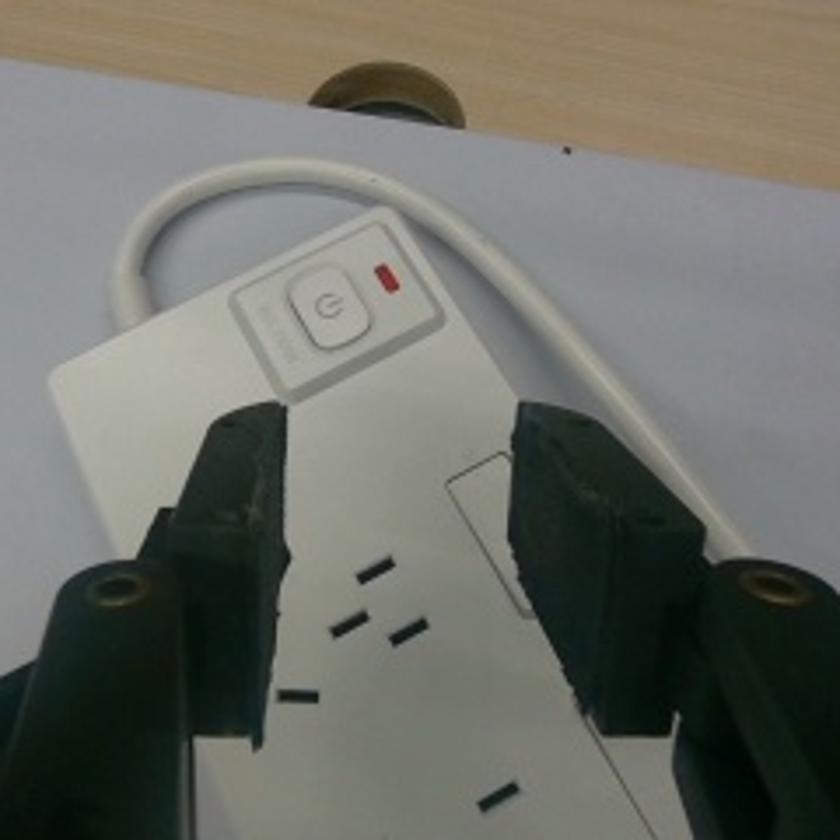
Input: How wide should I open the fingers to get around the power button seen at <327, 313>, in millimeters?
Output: 12 mm
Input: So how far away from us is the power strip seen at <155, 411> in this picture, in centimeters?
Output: 15.6 cm
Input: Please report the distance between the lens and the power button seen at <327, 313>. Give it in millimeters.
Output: 158 mm
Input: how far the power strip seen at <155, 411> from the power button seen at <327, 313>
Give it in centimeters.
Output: 4.1 cm
